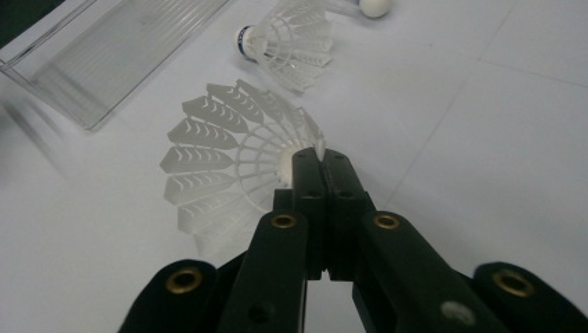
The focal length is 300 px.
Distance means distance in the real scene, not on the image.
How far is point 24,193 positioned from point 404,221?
31.0 cm

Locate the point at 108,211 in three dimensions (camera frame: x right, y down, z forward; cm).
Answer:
(-13.6, 3.3, 22.0)

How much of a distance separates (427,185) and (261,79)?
15.0 cm

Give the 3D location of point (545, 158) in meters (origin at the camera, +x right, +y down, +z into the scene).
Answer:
(0.137, -0.004, 0.163)

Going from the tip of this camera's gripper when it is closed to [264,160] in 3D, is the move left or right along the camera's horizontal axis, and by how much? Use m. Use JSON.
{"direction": "left", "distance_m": 0.025}

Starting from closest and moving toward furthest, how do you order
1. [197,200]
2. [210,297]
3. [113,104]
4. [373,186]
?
[210,297]
[197,200]
[373,186]
[113,104]

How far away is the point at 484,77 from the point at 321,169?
16.1 cm

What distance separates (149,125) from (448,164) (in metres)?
0.228

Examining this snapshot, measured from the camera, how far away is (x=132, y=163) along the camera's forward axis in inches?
9.35

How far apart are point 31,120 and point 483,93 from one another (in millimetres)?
400

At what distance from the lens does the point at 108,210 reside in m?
0.221

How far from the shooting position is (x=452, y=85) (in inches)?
7.83

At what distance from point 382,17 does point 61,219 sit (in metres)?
0.298

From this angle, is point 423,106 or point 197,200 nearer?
point 197,200

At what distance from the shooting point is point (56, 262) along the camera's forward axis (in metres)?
0.210

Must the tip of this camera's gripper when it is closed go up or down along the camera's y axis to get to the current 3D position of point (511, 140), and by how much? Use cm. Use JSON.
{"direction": "up", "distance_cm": 2.1}

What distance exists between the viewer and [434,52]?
0.215 metres

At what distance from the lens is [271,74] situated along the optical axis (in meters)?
0.243

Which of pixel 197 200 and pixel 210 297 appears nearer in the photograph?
pixel 210 297

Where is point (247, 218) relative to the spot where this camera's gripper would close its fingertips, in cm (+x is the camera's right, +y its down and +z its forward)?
(-3.3, 2.1, 4.7)

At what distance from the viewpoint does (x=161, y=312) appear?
50mm

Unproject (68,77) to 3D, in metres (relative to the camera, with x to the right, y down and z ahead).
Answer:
(-0.240, -0.095, 0.319)

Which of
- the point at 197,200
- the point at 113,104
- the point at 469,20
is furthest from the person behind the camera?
the point at 113,104

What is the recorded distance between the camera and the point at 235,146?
16.2 cm

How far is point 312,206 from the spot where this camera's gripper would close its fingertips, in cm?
3.1

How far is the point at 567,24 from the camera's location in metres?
0.200
